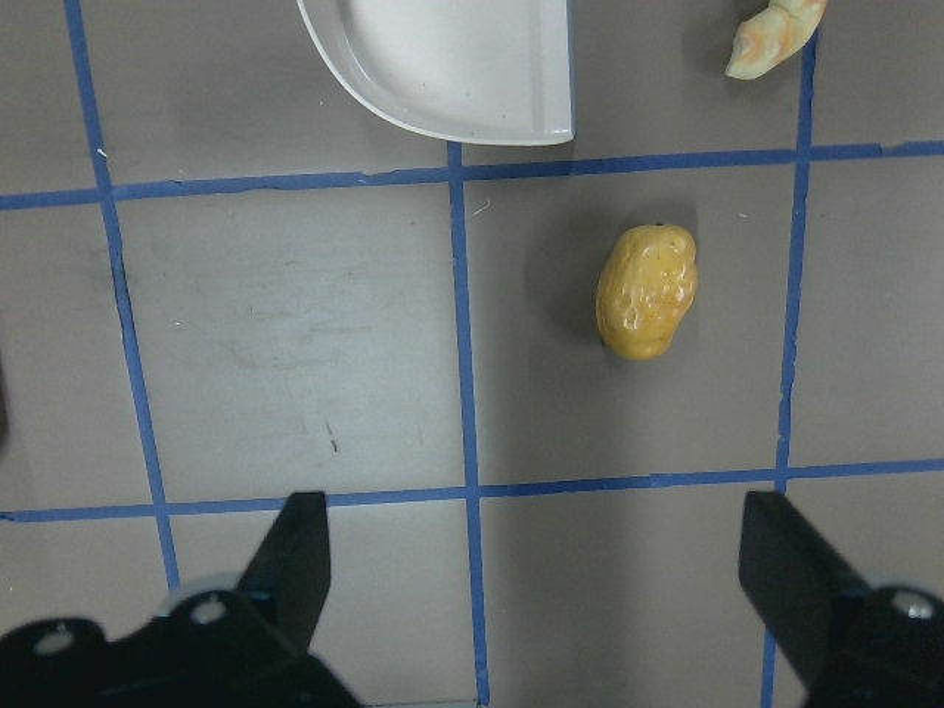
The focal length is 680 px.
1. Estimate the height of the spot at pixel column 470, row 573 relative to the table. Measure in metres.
0.000 metres.
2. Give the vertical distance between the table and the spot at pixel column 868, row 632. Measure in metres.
0.403 metres.
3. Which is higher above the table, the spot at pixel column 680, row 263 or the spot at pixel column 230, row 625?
The spot at pixel column 230, row 625.
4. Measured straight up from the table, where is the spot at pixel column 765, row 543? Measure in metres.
0.368 metres.
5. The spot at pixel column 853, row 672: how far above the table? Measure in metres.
0.409 metres.
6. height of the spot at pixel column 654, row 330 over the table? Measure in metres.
0.047 metres.
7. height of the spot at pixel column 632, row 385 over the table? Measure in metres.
0.000 metres.
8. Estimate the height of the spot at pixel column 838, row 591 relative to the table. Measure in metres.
0.393 metres.
